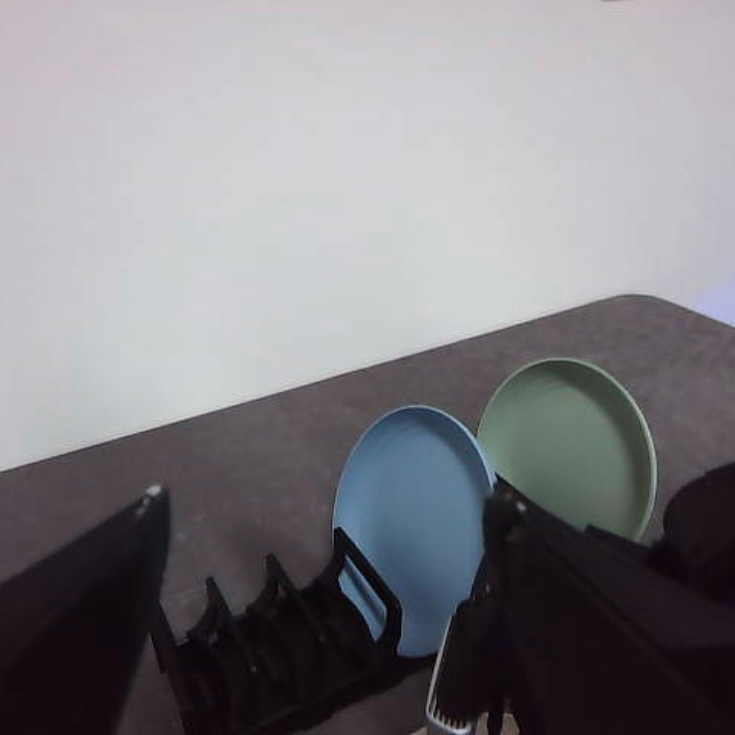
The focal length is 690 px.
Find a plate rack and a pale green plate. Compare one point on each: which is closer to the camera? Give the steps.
Plate rack: at (273, 660), depth ≈ 56.4 cm
Pale green plate: at (570, 444), depth ≈ 64.1 cm
Compare the depths: 56.4 < 64.1
Closer to the camera: plate rack
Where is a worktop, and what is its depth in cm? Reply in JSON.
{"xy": [242, 461], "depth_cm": 84.2}
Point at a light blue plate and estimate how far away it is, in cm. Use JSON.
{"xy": [409, 522], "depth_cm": 60.4}
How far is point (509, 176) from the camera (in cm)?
99.9
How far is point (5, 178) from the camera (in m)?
0.722
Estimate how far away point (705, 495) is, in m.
0.262
